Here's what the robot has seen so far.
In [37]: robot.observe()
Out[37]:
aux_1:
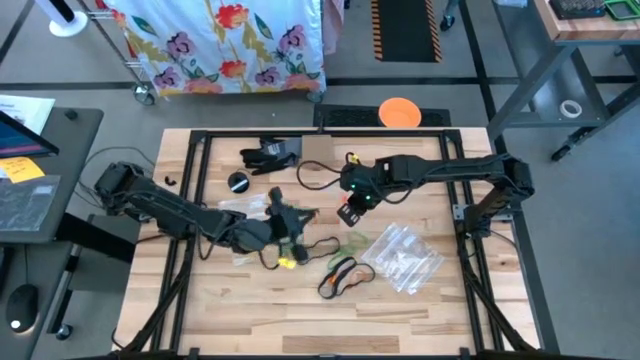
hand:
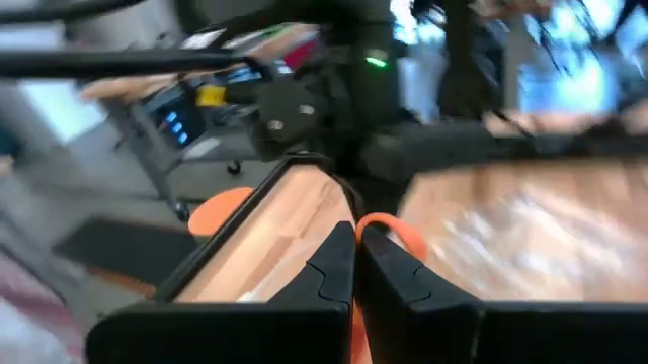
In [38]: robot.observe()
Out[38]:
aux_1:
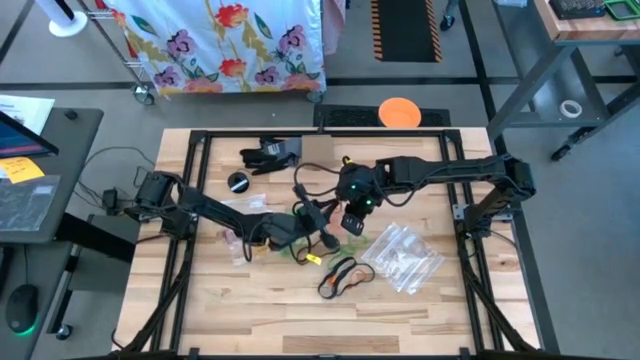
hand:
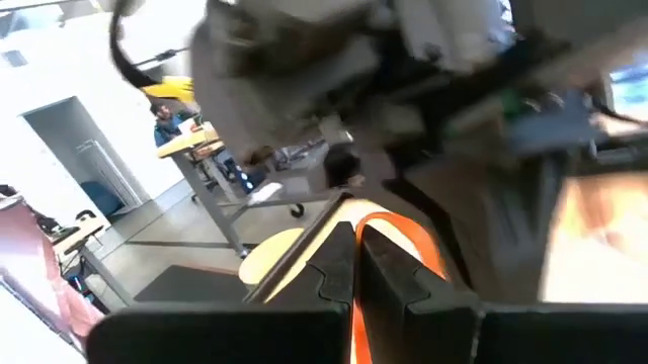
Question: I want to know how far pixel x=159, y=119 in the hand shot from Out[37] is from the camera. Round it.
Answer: Roughly 330 cm from the viewpoint.

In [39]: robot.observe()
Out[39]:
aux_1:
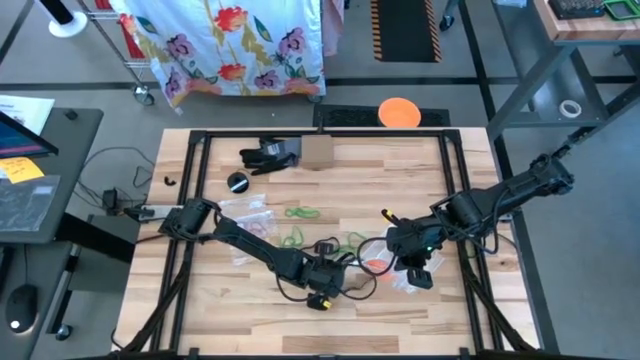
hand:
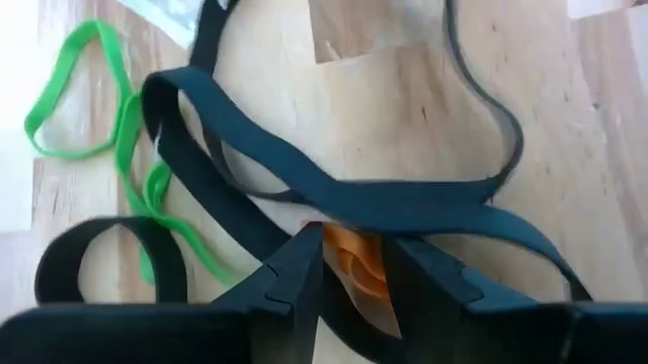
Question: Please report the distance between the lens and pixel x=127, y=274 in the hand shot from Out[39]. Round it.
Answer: 13 cm.

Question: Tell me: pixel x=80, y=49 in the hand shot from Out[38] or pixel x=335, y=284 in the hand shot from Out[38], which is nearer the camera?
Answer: I'd say pixel x=335, y=284 in the hand shot from Out[38].

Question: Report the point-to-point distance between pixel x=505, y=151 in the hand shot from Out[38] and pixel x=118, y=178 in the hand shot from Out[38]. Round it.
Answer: Looks like 560 cm.

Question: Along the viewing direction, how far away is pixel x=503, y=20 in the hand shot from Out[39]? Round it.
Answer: That's 11 cm.

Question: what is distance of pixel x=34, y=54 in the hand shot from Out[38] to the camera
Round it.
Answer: 405 cm from the camera.

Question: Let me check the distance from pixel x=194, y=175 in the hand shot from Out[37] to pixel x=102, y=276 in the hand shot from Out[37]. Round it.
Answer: That's roughly 111 cm.

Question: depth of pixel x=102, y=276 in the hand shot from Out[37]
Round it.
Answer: That's 203 cm.

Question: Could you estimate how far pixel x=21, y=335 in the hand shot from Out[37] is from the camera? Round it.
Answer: The depth is 91 cm.

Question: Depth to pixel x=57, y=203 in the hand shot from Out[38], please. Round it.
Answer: Depth: 408 cm.

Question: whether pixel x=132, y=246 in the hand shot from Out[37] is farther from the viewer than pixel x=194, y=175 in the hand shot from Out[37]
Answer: No

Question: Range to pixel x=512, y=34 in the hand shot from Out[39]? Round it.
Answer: Estimated at 11 cm.

